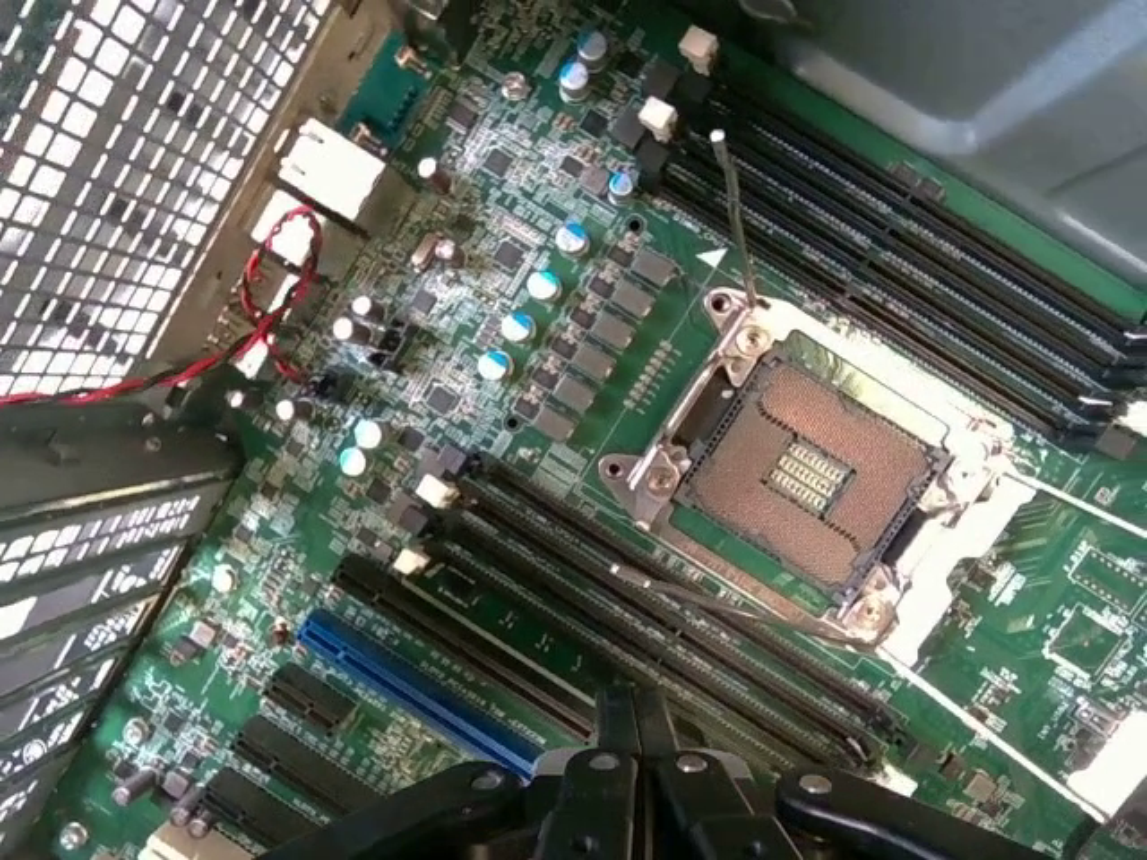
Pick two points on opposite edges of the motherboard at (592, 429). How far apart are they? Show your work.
Real span ~ 25.2 cm
Endpoints: (228, 429), (1133, 429)
Span in pixels = 1133 - 228 = 905 px
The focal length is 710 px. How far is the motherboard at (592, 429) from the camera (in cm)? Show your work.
Distance = focal length * real span / span in pixels = 710 * 25.2 / 905 = 19.8 cm
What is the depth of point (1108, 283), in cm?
19.1
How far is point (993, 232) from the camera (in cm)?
19.2
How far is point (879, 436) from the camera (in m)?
0.198
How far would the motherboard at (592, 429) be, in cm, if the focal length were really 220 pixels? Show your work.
Distance = focal length * real span / span in pixels = 220 * 25.2 / 905 = 6.1 cm
